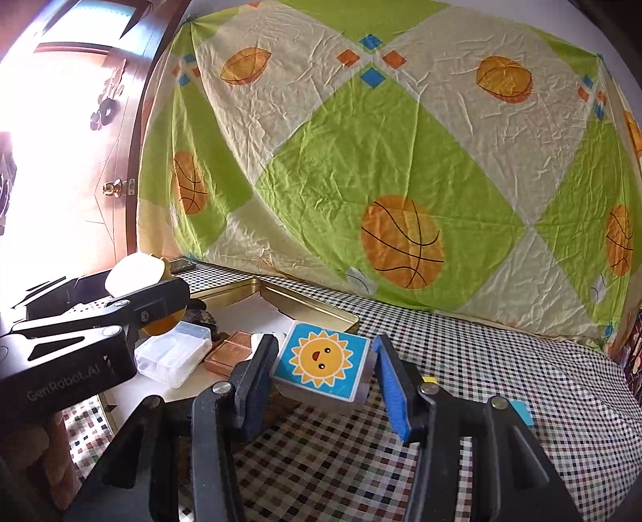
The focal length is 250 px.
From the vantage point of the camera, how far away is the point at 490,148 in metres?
0.31

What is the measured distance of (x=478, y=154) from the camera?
325mm

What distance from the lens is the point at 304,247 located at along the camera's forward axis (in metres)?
0.49

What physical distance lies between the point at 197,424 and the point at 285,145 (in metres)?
0.48

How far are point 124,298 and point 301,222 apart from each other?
40.2 centimetres

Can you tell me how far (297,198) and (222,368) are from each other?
339mm

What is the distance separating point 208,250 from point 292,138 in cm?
32.4

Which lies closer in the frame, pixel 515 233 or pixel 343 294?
pixel 515 233

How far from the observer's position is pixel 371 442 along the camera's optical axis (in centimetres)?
17.6

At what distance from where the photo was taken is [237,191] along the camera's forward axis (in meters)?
0.50

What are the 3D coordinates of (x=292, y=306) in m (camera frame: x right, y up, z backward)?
(-0.047, -0.045, -0.367)

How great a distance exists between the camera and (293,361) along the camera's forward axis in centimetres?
10.1

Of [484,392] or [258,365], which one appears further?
[484,392]

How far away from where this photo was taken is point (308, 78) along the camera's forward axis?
0.37m

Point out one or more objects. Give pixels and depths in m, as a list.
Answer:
- sun block (321, 359): 0.101 m
- gold tray (317, 309): 0.339 m

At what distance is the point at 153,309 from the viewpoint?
9.8 centimetres

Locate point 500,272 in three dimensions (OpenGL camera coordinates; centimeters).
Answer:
(31.8, 0.7, -36.3)

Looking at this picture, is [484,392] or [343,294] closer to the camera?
[484,392]
